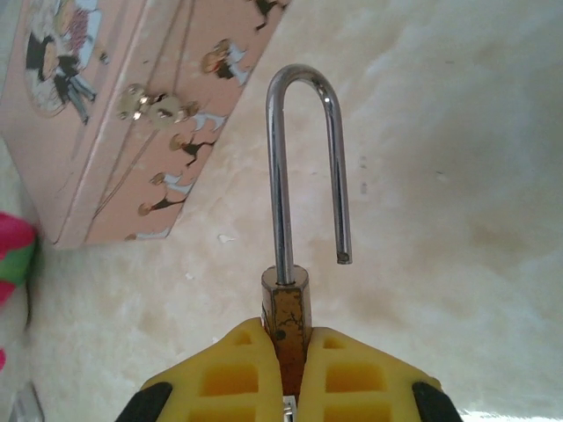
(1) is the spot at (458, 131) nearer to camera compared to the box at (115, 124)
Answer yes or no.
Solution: Yes
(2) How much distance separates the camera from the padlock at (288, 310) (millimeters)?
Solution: 84
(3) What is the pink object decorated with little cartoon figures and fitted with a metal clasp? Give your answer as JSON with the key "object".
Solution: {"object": "case"}
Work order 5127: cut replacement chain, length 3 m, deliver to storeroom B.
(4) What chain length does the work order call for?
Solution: 3 m
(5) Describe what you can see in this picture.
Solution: Yellow gripper fingers hold a worn brass padlock with a long open shackle above a pale, marbled surface, with a pink illustrated case at the upper left and a bit of something pink and green at the left edge.
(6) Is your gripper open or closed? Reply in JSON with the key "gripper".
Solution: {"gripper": "closed"}
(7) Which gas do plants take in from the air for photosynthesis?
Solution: Carbon dioxide
